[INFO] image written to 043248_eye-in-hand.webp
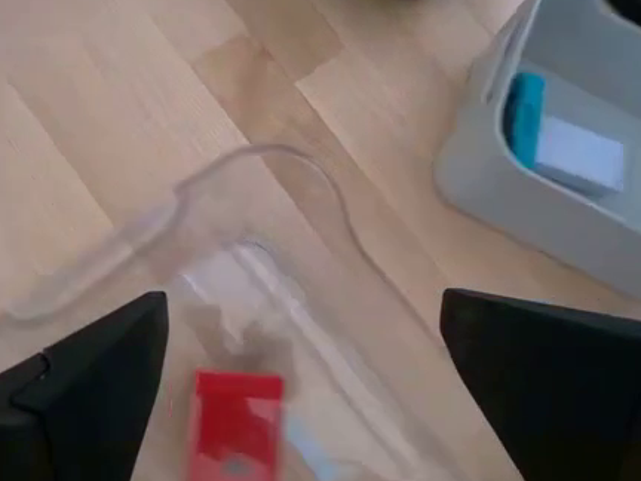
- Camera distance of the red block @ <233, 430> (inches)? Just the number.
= 9.0
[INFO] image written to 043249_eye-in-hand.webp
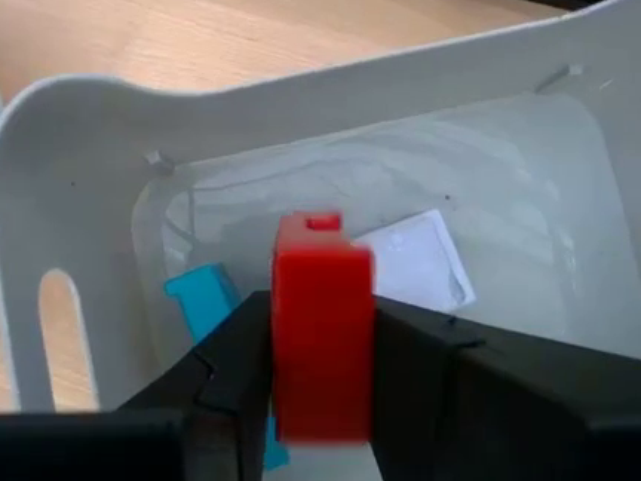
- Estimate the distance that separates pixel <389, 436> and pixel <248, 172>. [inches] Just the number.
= 4.7
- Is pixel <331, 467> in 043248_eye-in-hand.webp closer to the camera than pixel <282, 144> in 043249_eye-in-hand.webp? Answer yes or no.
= no
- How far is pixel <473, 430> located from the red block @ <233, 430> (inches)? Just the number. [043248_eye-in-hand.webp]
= 5.8
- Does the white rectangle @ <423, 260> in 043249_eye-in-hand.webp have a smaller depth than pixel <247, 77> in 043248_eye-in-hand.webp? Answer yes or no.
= yes
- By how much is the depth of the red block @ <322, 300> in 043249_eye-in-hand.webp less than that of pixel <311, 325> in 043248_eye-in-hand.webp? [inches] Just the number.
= 7.8
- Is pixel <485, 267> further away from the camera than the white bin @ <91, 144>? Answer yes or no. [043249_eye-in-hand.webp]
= yes
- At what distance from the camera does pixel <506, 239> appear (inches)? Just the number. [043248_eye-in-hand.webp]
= 12.7
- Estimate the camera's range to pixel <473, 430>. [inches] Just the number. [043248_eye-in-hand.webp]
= 11.6
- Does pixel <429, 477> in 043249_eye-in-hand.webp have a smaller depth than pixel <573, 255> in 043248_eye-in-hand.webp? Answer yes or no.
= yes
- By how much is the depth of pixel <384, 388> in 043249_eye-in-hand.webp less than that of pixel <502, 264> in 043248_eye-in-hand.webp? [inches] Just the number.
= 9.4
